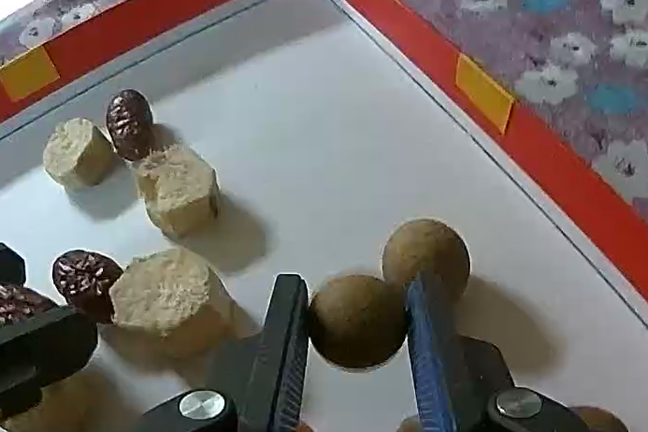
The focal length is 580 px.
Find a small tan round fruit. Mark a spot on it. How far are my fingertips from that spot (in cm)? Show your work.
Where the fingertips would meet: at (352, 307), depth ≈ 12.9 cm
Small tan round fruit: at (354, 317), depth ≈ 10.8 cm
Forward = object depth - fingertip depth = 10.8 - 12.9 = -2.1 cm
Right of the fingertips ≈ 0.0 cm
Down from the fingertips ≈ -0.4 cm
Distance = sqrt(forward^2 + right^2 + down^2) = sqrt((-2.1)^2 + 0.0^2 + (-0.4)^2) = 2.1 cm
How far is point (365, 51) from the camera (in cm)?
21.3
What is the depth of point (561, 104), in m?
0.190
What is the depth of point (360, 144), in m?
0.186
